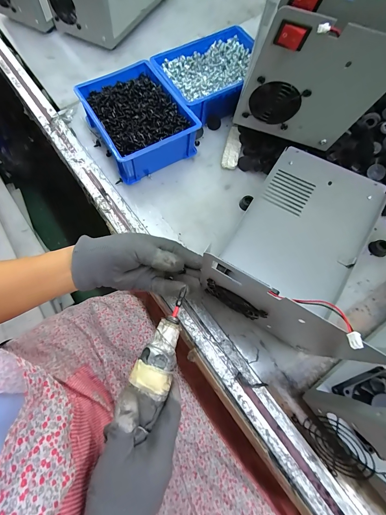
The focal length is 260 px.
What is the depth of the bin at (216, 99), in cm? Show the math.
Endpoints: (160, 74), (252, 38)
True size: about 18.8 cm
Apparent size = sqrt((252 - 160)^2 + (74 - 38)^2) = 99 px
Distance = focal length * true size / apparent size = 260 * 18.8 / 99 = 49.4 cm
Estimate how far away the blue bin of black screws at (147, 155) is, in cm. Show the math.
Endpoints: (120, 69), (165, 166)
True size: about 18.9 cm
Apparent size = sqrt((165 - 120)^2 + (166 - 69)^2) = 107 px
Distance = focal length * true size / apparent size = 260 * 18.9 / 107 = 45.9 cm
